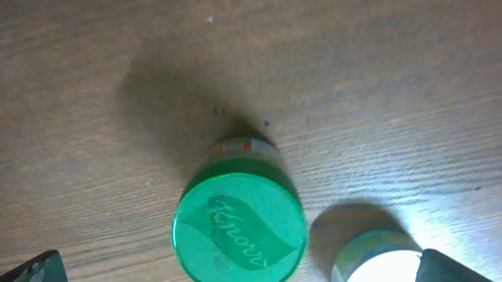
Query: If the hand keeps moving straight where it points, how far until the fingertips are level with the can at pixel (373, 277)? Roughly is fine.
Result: 96 mm
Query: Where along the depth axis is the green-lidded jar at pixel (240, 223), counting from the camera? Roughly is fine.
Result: 161 mm
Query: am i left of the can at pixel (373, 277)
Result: Yep
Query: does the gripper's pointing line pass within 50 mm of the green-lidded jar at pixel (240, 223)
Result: Yep
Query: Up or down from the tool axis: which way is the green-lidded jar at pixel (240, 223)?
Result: Down
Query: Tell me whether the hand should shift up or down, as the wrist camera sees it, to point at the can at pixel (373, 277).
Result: Down
